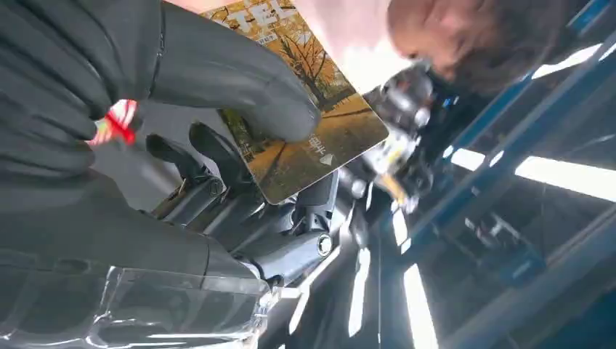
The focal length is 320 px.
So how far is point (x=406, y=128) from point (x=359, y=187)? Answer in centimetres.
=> 46.6 centimetres.
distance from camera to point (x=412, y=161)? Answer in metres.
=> 2.033 metres.
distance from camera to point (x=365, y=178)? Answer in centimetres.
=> 199.1 centimetres.
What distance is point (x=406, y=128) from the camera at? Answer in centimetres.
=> 194.8 centimetres.
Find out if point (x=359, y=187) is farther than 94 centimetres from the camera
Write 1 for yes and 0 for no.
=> 1
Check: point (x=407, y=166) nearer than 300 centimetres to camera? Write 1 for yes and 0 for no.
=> 1
